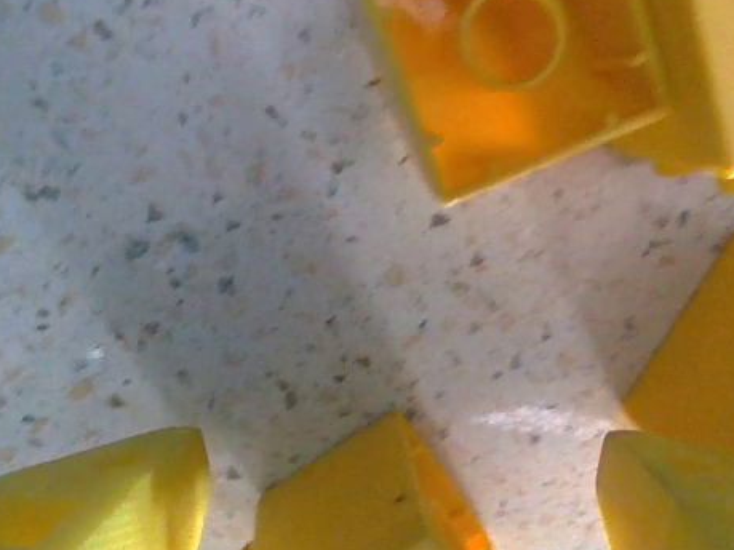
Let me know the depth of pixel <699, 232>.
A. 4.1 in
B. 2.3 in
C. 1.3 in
A.
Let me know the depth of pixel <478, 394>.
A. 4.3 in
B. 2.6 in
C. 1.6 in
A.
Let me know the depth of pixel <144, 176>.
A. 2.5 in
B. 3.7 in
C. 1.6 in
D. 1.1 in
B.
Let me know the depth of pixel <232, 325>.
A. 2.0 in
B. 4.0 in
B.
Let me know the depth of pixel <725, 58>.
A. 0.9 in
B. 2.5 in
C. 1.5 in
B.
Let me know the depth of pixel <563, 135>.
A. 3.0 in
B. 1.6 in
A.
